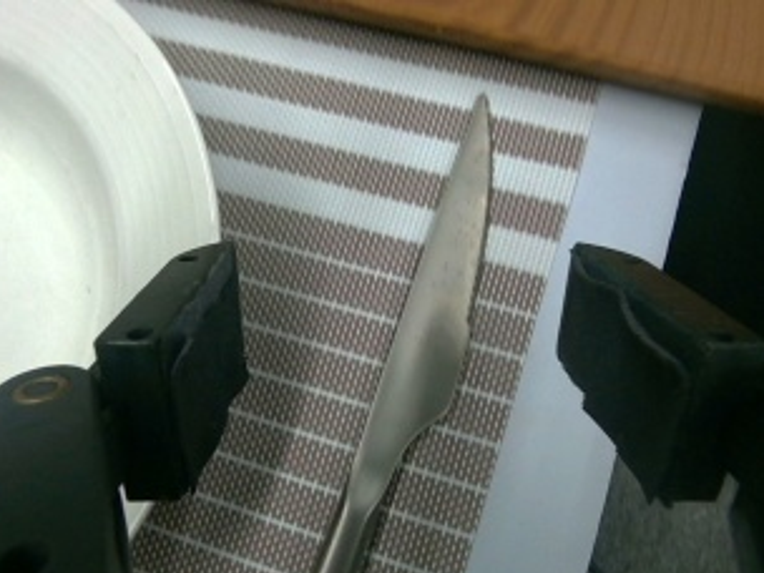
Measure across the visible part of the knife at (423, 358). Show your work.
True span ~ 2.1 cm
Edges: (390, 348), (460, 371)
Apparent span = sqrt((460 - 390)**2 + (371 - 348)**2) = 74 px
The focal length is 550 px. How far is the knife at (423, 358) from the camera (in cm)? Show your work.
Distance from the camera = focal length * true span / apparent span = 550 * 2.1 / 74 = 15.6 cm
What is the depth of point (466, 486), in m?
0.153
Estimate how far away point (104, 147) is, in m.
0.149
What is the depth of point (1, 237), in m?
0.170
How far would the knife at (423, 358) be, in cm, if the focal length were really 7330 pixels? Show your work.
Distance from the camera = focal length * true span / apparent span = 7330 * 2.1 / 74 = 208.0 cm
